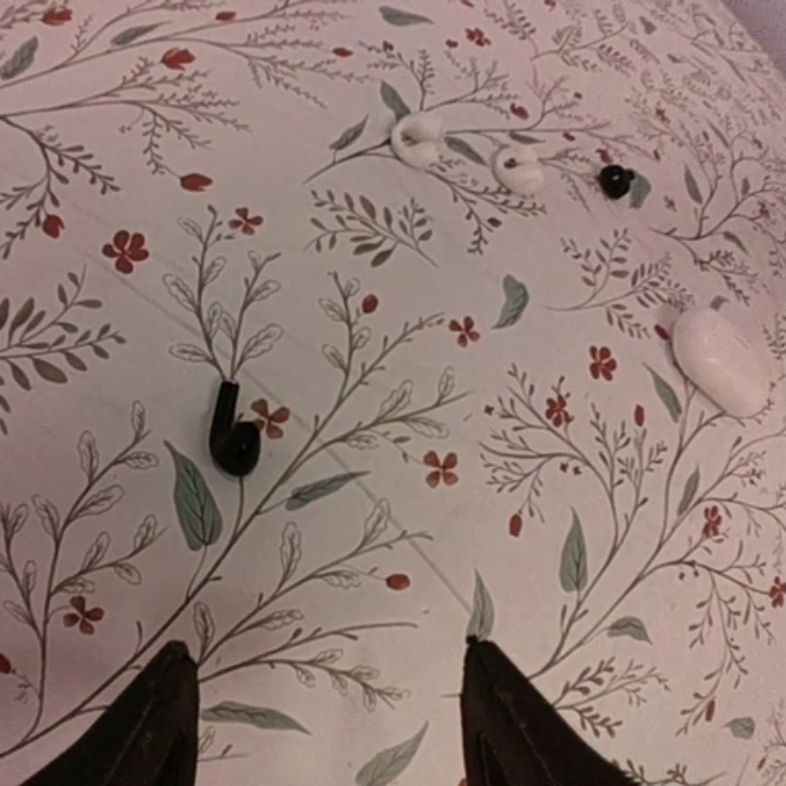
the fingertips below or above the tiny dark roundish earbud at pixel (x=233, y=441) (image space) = below
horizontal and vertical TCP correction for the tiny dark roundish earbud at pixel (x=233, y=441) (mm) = 29 to the left, 1 up
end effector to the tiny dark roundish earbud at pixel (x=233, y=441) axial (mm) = 80
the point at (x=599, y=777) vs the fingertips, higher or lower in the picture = lower
